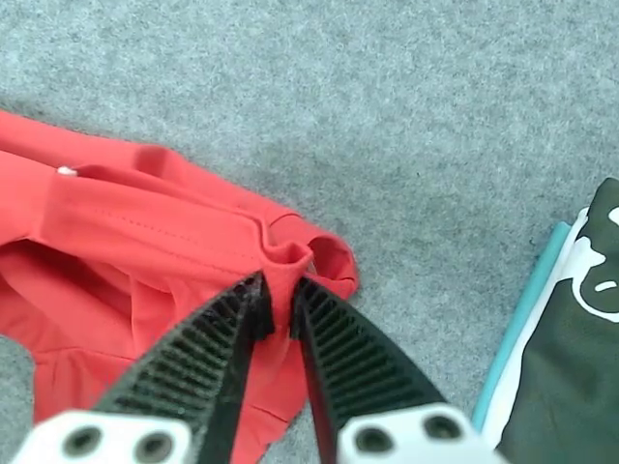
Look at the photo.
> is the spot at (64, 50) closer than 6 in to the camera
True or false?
false
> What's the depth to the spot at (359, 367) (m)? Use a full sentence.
The spot at (359, 367) appears at a camera distance of 0.094 m.
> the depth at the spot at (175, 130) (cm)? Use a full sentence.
The range from the camera to the spot at (175, 130) is 22.8 cm.
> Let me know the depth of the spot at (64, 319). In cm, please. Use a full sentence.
From the lens, the spot at (64, 319) is about 20.2 cm away.
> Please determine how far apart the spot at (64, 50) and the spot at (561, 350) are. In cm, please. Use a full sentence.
Going straight from the spot at (64, 50) to the spot at (561, 350) covers 27.5 cm.
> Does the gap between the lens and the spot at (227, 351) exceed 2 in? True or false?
true
